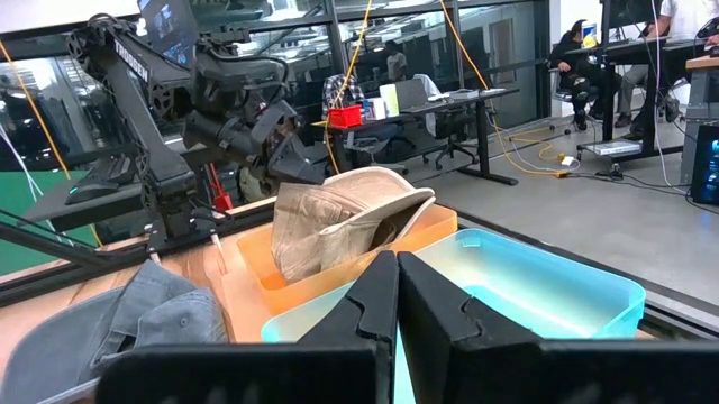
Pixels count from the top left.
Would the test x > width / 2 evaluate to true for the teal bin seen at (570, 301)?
yes
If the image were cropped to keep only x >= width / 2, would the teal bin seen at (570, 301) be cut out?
no
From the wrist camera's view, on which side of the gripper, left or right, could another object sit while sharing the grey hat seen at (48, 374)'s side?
left
